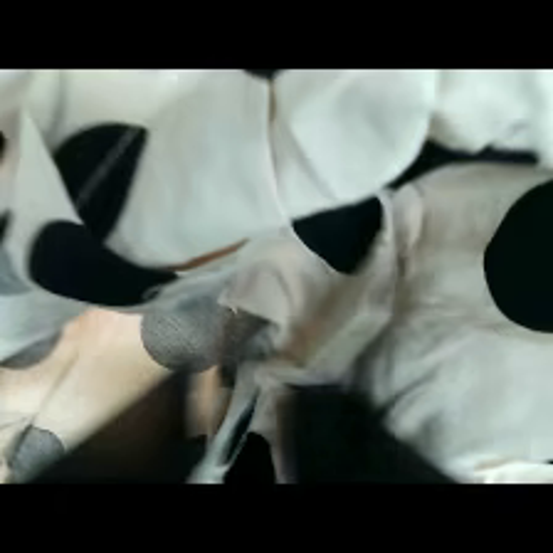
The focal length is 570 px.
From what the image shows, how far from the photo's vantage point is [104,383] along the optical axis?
0.534 feet

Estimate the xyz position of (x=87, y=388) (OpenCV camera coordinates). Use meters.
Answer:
(-0.044, 0.024, 0.164)

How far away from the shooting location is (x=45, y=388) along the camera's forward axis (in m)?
0.164

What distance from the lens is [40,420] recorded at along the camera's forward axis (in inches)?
6.60

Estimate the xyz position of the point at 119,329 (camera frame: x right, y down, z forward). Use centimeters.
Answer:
(-3.4, 0.7, 15.8)

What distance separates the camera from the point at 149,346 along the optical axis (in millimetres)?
158

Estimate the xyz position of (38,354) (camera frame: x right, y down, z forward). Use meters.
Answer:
(-0.057, 0.014, 0.161)

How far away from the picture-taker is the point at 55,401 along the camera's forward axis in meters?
0.165

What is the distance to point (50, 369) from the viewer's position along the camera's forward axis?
16.3 centimetres

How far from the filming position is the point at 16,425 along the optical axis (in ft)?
0.554

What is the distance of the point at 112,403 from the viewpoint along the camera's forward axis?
164mm

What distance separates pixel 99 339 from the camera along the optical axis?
15.9 centimetres
